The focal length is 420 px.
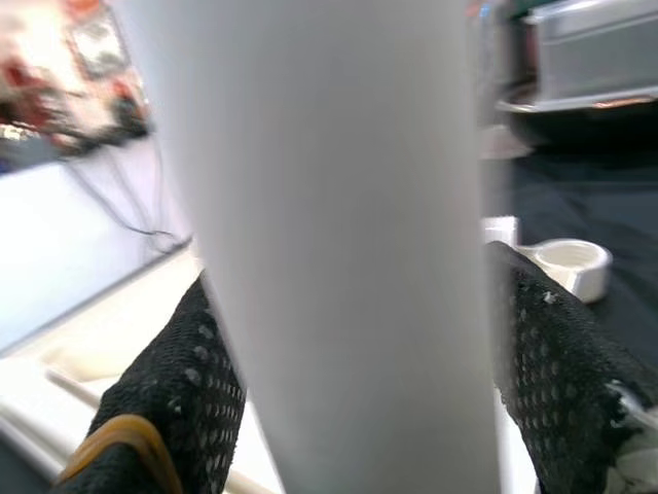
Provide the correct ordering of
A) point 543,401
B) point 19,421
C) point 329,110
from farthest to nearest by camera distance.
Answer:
point 19,421 → point 543,401 → point 329,110

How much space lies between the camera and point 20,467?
28.3cm

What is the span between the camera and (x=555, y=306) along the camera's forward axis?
0.069m

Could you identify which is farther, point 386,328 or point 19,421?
point 19,421

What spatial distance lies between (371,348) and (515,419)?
0.134ft

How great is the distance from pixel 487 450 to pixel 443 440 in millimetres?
10

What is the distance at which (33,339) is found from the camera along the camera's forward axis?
1.414 feet

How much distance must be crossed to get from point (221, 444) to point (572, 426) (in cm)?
5.4

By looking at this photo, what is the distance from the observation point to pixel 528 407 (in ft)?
0.236

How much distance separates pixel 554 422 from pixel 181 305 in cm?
6.5

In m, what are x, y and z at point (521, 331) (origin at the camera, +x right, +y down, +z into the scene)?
(0.034, 0.016, 0.074)

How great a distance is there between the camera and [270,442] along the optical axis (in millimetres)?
64

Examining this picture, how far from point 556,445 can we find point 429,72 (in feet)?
0.193

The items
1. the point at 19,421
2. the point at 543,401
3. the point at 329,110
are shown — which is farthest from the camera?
the point at 19,421

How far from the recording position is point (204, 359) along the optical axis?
0.064 metres

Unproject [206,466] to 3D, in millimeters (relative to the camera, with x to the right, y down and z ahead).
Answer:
(-19, 34, 63)

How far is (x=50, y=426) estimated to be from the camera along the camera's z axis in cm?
30.8

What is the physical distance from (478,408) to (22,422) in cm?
37.8

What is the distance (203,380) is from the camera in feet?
0.207

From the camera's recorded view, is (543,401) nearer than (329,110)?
No

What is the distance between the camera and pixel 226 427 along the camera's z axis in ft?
0.224

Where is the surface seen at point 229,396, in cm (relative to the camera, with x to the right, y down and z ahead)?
(-1.7, 2.6, 6.9)
